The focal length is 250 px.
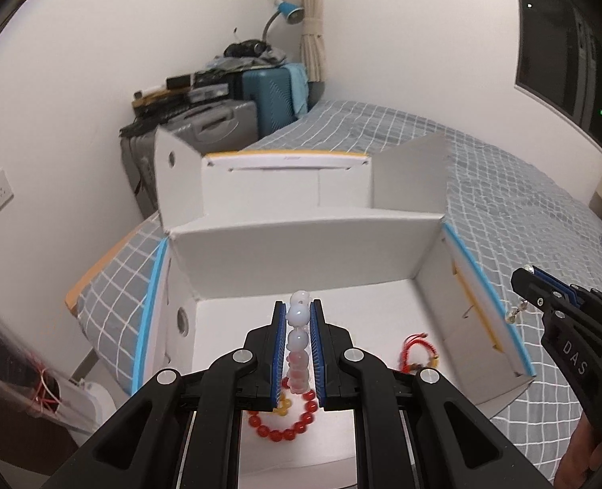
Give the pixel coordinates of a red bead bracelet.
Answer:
[294,427]

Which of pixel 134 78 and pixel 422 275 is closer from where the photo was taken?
pixel 422 275

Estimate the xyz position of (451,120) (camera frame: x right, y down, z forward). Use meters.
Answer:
(0.728, -0.604, 0.912)

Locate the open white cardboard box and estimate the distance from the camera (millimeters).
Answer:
[290, 252], 275 millimeters

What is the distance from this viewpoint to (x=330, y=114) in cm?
96.4

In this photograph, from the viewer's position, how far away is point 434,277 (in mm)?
306

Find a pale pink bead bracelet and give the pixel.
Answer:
[298,340]

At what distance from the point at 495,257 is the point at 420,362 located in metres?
0.327

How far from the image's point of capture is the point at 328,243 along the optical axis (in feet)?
0.908

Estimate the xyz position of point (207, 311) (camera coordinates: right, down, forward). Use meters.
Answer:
(-0.122, 0.087, 0.297)

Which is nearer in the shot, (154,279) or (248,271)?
(154,279)

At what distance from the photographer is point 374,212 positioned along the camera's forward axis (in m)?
0.280

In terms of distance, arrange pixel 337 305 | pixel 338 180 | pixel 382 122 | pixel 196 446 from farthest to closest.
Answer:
pixel 382 122
pixel 338 180
pixel 337 305
pixel 196 446

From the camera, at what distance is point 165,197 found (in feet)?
0.780

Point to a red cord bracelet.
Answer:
(417,350)

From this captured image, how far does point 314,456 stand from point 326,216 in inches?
10.02

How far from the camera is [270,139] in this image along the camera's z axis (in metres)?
0.778

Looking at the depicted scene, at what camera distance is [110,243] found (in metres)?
0.685

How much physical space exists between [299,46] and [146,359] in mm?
1303

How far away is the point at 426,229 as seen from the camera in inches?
11.31

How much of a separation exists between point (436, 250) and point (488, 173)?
776 mm
